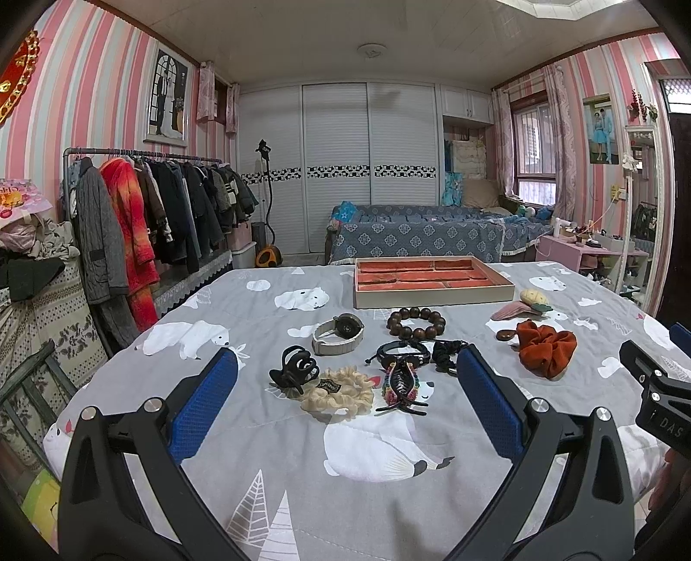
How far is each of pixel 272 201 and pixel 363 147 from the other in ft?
4.907

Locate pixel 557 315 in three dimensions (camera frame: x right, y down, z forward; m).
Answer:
(0.397, 0.076, 0.380)

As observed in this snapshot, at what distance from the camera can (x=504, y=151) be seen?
2930 millimetres

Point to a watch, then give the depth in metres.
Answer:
(339, 333), 0.408 metres

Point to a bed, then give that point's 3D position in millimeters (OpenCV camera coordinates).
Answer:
(423,233), at (542, -286, 1777)

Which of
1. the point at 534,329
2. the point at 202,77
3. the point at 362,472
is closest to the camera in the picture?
the point at 362,472

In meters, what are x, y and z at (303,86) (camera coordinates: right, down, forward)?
(-0.599, -2.699, 3.085)

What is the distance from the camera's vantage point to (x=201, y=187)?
5.663 feet

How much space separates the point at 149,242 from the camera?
3.348 ft

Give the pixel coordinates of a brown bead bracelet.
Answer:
[417, 323]

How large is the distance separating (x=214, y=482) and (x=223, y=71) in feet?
12.740

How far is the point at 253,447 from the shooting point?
0.657 ft

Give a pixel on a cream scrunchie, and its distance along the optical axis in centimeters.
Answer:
(339, 389), 27.2 centimeters

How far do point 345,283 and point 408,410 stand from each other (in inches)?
15.33

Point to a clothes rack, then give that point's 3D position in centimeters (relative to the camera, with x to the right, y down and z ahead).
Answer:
(130, 225), at (-103.3, -24.0, 95.7)

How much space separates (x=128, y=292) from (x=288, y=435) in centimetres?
115.0

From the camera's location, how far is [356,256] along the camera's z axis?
1.805 meters

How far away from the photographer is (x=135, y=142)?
1393 millimetres

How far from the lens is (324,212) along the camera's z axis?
12.151ft

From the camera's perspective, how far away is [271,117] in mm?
3226

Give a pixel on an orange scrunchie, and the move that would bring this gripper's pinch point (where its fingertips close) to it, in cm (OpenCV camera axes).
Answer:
[546, 348], offset (25.4, 5.7, 12.6)

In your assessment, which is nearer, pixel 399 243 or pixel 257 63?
pixel 399 243

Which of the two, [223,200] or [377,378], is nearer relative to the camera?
[377,378]
